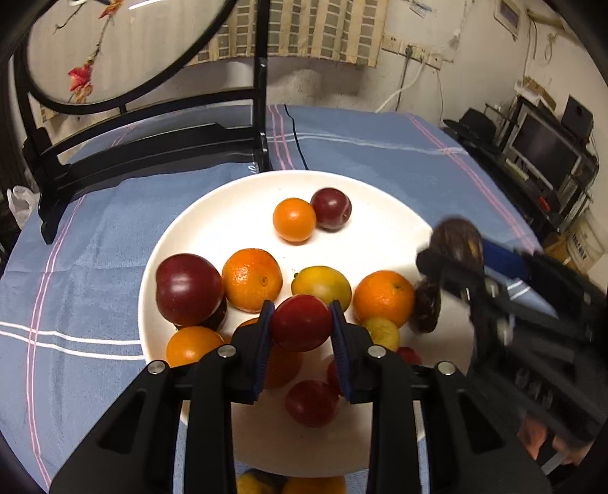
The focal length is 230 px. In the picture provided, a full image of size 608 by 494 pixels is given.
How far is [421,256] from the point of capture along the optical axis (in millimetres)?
113

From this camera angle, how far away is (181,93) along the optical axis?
67.3 cm

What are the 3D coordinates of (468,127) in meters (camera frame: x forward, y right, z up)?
(0.757, 0.776, 0.565)

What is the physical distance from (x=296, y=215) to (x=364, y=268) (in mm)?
74

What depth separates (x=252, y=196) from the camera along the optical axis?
21.6cm

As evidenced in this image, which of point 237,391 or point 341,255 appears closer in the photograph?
point 237,391

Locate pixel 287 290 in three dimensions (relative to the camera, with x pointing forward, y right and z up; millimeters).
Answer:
(179, -10, -31)

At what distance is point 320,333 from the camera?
4.02 inches

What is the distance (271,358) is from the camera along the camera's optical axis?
0.116 meters

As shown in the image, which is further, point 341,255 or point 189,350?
point 341,255

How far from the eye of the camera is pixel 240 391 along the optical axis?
0.063m

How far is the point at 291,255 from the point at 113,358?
0.588 feet

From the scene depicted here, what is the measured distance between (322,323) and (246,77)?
3.107ft

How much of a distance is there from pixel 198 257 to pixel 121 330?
11.4cm

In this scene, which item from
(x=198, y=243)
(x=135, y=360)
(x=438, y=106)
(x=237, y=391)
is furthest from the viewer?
(x=438, y=106)

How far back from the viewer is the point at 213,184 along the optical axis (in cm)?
26.5

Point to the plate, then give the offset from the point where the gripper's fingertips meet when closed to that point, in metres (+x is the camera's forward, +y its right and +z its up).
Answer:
(198,213), offset (0.057, -0.088, 0.066)

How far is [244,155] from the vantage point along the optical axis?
11.88 inches

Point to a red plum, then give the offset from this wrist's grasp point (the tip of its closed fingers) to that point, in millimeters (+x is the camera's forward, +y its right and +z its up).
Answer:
(301, 323), offset (-30, 1, 2)
